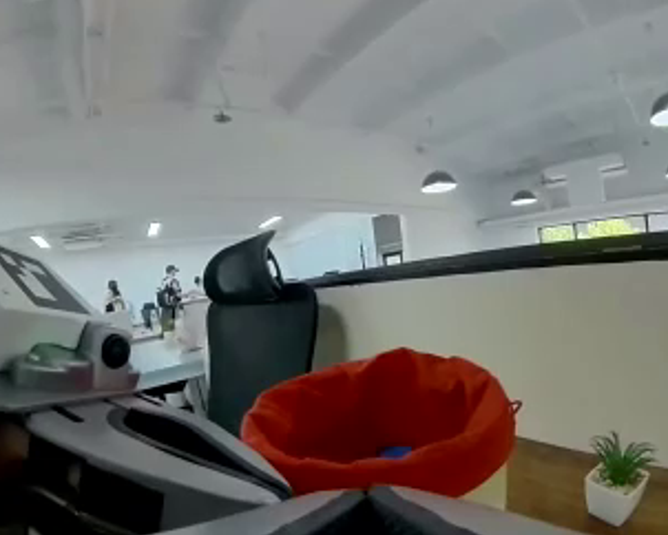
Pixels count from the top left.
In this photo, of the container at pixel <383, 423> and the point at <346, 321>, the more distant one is the point at <346, 321>.
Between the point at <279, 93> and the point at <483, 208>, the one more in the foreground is the point at <279, 93>.
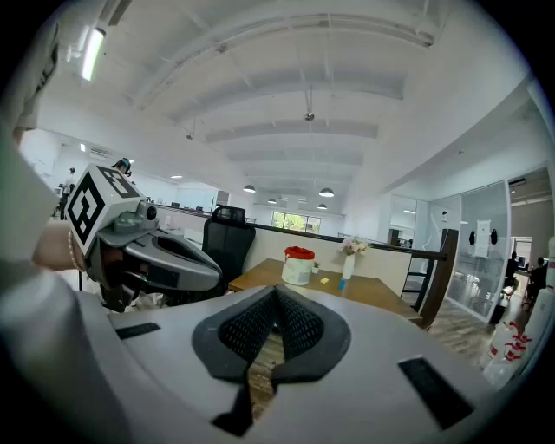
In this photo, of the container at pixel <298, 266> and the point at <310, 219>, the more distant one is the point at <310, 219>.
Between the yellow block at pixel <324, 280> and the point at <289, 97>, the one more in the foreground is the yellow block at pixel <324, 280>.
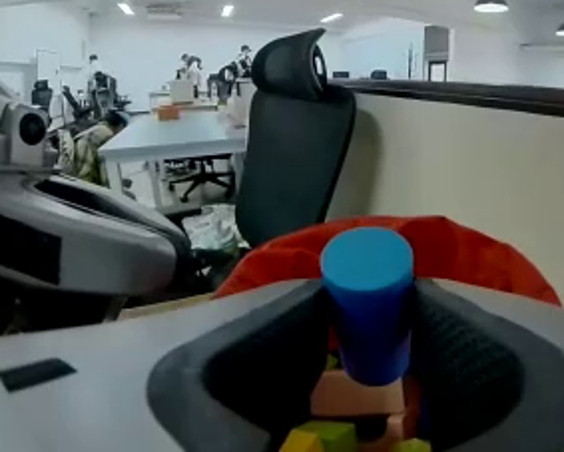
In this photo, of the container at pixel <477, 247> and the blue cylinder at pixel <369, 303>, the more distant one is the container.
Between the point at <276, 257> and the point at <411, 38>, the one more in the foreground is the point at <276, 257>.
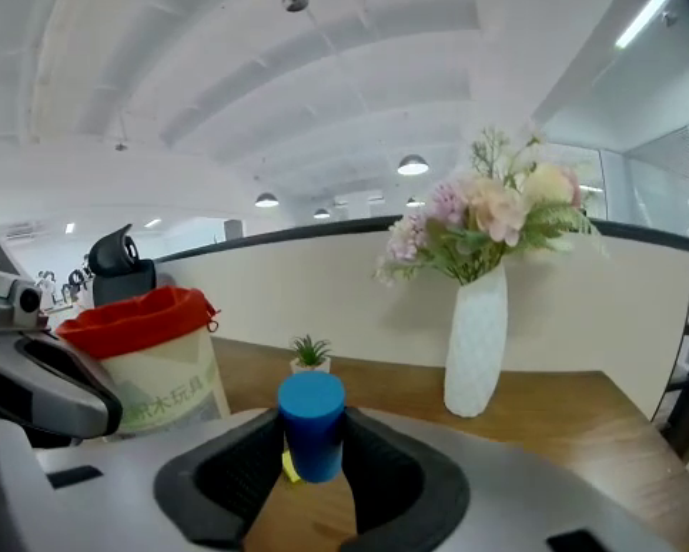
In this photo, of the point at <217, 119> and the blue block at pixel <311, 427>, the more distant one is the point at <217, 119>.
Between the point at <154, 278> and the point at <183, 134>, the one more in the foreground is the point at <154, 278>.
